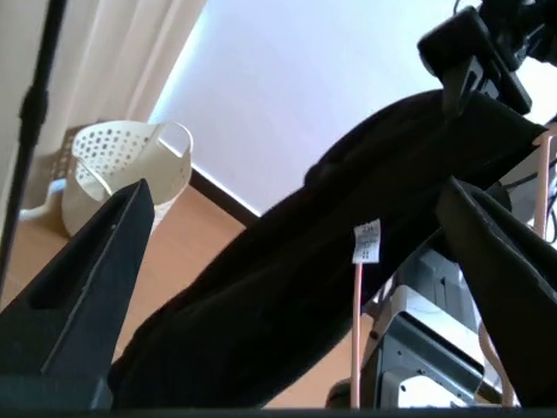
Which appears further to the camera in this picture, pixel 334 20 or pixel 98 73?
pixel 334 20

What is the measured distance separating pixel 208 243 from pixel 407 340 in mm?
1174

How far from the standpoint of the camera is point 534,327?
0.111 m

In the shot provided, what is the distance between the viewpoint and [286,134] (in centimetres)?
152.4

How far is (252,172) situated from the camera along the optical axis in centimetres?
165.5

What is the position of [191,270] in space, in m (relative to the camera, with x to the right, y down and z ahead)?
(-0.331, 0.232, 1.469)

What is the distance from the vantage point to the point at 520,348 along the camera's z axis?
11.7 centimetres

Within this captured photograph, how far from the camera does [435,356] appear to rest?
0.520m

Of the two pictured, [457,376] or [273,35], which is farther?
[273,35]

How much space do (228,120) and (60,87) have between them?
717mm

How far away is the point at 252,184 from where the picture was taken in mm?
1686

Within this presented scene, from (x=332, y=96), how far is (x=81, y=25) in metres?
0.851

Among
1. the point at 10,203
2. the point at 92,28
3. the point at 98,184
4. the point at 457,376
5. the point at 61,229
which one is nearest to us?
the point at 457,376

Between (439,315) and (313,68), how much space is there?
1.061 meters

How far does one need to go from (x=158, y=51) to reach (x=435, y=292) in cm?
115.2

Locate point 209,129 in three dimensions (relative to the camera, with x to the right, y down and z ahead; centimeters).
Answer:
(-28.8, -33.1, 160.7)

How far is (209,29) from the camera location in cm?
140.9

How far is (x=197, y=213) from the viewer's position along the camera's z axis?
1.679 meters

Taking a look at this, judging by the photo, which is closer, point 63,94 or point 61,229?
point 63,94

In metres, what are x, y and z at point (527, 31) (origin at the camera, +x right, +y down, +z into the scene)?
(0.218, -0.155, 0.342)

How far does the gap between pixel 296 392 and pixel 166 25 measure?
1317mm

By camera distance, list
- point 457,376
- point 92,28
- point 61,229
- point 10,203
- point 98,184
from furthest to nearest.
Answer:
point 61,229 → point 98,184 → point 92,28 → point 10,203 → point 457,376

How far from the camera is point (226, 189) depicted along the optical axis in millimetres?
1735
